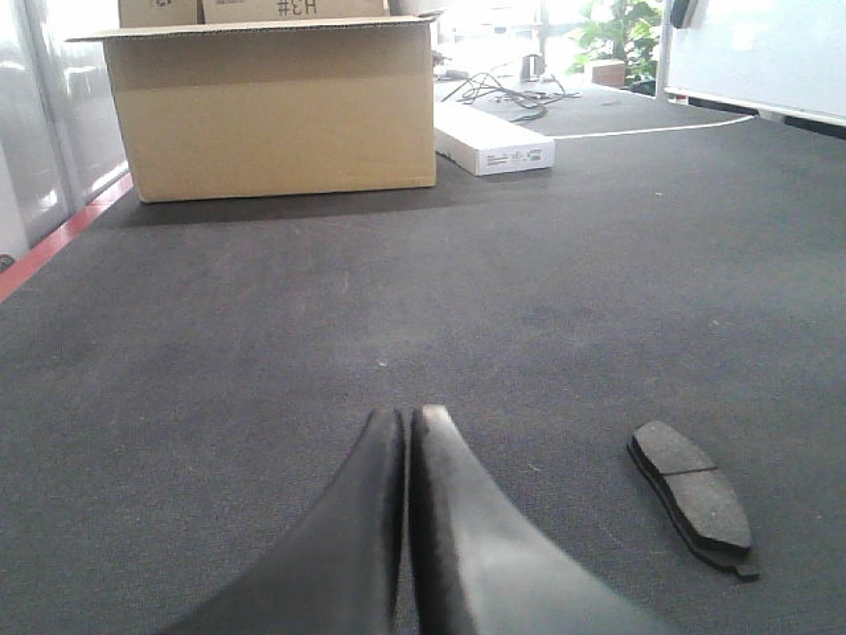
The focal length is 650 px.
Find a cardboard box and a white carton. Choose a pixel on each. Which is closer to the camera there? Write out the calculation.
Cardboard box: pixel (270, 105), depth ~ 95.7 cm
White carton: pixel (493, 140), depth ~ 111.4 cm
Comparison: 95.7 < 111.4
Closer: cardboard box
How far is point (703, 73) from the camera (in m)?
1.679
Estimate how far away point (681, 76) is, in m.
1.779
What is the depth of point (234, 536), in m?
0.351
